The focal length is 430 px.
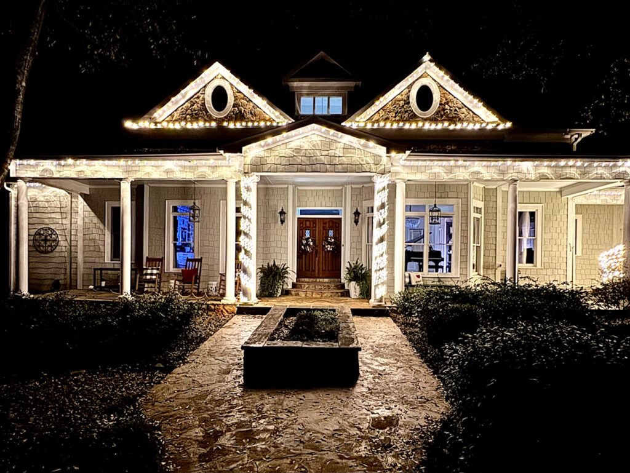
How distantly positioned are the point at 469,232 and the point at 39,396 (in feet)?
35.3

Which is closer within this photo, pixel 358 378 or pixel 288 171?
pixel 358 378

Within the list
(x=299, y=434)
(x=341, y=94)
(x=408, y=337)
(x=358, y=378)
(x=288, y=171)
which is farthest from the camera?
(x=341, y=94)

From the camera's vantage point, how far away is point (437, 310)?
7410mm

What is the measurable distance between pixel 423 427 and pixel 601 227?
1420 cm

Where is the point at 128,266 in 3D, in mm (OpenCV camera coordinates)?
(-4936, 783, 11461)

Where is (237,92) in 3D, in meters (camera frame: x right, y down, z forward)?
(-2.25, -4.20, 12.61)

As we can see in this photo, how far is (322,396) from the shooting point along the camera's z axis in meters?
5.09

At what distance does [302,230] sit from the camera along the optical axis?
45.2ft

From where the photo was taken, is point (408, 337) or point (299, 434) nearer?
point (299, 434)

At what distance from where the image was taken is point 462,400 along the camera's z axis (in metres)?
3.52

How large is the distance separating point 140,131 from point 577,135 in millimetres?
13081

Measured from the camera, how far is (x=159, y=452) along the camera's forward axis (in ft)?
10.4

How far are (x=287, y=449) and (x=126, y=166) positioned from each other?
956cm

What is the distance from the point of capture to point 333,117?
1331 centimetres

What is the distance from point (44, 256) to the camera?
1396cm

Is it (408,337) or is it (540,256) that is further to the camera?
(540,256)

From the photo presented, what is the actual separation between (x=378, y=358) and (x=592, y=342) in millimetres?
3665

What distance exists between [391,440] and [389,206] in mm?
8969

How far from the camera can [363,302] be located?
461 inches

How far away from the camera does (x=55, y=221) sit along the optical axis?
551 inches

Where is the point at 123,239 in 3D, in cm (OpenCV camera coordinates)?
(-503, 8, 1134)

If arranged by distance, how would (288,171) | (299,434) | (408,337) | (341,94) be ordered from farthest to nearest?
(341,94), (288,171), (408,337), (299,434)
